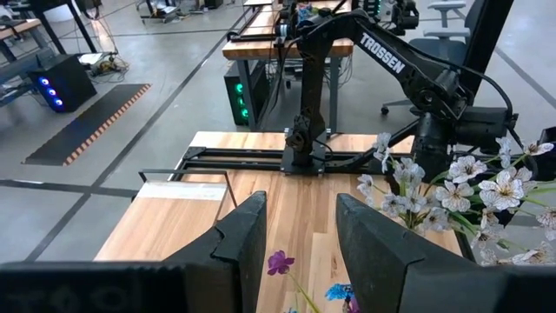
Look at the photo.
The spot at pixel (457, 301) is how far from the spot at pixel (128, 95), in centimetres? 367.3 cm
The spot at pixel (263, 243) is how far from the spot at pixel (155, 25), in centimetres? 599.5 cm
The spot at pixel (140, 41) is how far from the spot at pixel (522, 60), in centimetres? 522.8 cm
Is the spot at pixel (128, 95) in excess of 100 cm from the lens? yes
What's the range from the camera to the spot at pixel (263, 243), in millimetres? 95 mm
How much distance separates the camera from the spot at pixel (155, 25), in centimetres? 508.0 cm
